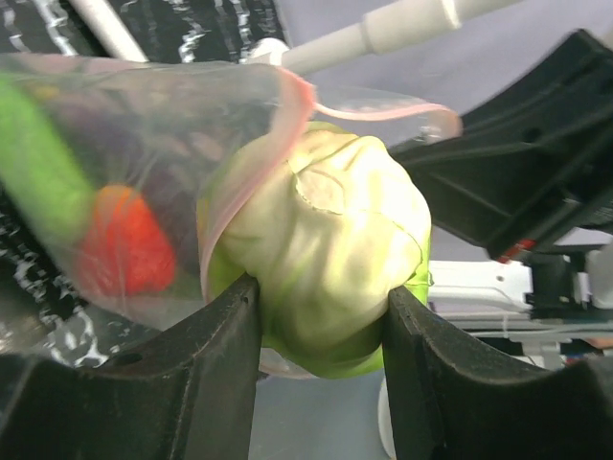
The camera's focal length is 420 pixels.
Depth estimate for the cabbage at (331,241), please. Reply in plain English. About 12.2 cm.
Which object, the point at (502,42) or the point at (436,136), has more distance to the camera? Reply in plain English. That would be the point at (502,42).
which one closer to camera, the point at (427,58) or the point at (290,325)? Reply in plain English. Going with the point at (290,325).
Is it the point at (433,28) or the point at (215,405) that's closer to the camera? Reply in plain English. The point at (215,405), I think.
